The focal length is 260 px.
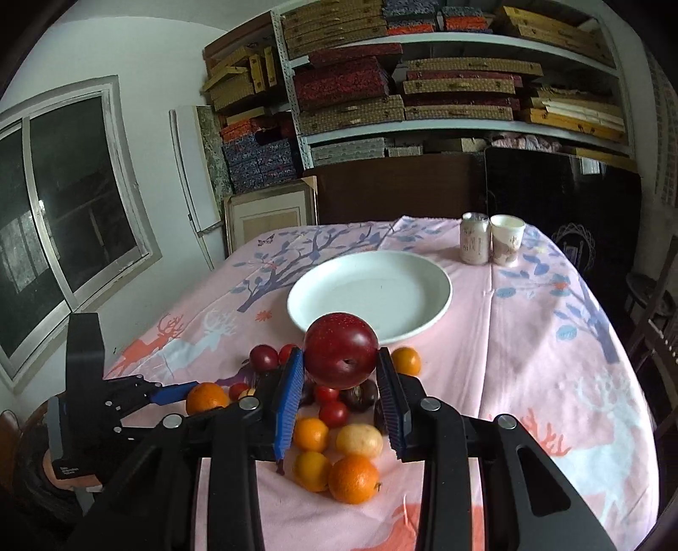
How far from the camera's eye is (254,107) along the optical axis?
1364 millimetres

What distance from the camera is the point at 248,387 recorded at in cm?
29.0

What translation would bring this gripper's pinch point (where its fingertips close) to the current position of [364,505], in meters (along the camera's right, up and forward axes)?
(0.019, -0.148, 0.037)

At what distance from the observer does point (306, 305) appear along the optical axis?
0.424 metres

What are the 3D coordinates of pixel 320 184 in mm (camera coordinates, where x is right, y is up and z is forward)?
(-105, 557, 1307)

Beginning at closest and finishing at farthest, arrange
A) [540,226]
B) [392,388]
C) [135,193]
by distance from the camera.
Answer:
[392,388] < [540,226] < [135,193]

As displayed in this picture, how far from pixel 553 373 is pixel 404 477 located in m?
0.210

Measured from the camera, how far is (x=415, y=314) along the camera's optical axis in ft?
1.221

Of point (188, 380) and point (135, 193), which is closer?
point (188, 380)

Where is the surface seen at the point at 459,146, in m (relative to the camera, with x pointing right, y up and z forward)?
(0.572, 0.687, 1.023)

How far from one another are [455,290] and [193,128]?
1.676 metres

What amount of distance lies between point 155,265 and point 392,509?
150.0 centimetres

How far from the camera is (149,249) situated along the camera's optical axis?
118.2 cm

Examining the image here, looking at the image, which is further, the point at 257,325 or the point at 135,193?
the point at 135,193

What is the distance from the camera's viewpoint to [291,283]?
52.2 centimetres

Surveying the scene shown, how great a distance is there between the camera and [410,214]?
47.79 inches

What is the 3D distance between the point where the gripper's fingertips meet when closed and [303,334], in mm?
264

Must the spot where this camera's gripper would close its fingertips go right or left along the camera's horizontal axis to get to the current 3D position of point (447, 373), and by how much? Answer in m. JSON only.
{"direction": "right", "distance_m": 0.124}

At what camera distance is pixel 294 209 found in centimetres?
135.5

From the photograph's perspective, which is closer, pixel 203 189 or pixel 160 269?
pixel 160 269

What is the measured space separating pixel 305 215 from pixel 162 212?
827mm

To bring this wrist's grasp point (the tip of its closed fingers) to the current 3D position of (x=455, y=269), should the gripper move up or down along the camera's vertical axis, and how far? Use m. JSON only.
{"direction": "up", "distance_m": 0.073}

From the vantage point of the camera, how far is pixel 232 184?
5.215ft

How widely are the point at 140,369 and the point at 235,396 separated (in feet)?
0.809

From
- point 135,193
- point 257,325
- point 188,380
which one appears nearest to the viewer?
point 188,380

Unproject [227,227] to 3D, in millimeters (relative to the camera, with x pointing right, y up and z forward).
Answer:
(-724, 392, 1528)

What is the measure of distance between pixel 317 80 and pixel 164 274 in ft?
4.229
